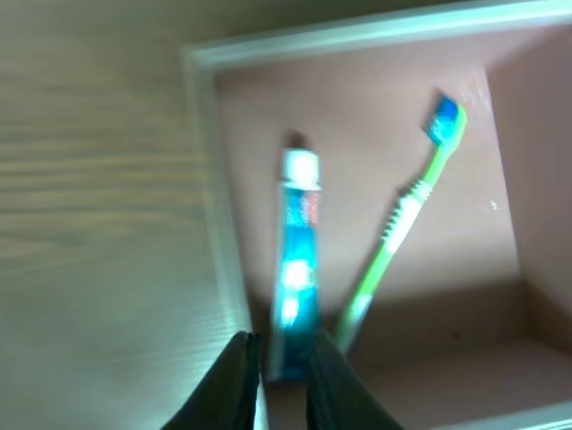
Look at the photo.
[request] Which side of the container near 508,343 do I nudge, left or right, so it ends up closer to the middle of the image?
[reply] right
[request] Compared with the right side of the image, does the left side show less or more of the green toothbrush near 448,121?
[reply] less
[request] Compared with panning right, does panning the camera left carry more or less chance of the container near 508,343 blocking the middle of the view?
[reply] less
